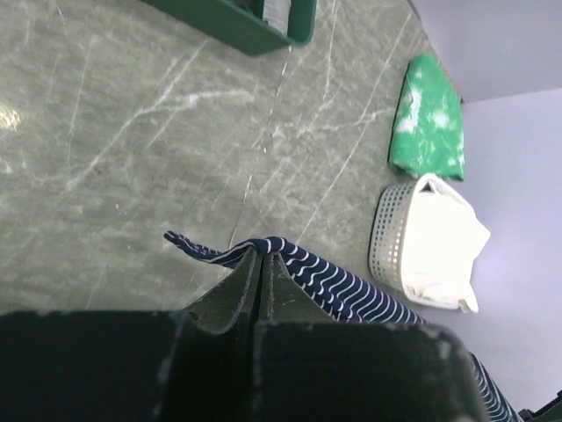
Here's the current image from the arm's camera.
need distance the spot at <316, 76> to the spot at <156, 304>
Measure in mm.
About 405 mm.
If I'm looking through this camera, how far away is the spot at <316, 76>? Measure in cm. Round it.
About 54 cm.
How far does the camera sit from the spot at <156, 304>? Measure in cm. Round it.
About 39 cm.
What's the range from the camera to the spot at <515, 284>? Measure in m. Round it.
About 0.76 m.
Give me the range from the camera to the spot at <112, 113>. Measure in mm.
About 342 mm.
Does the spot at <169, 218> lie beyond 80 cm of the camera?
No.
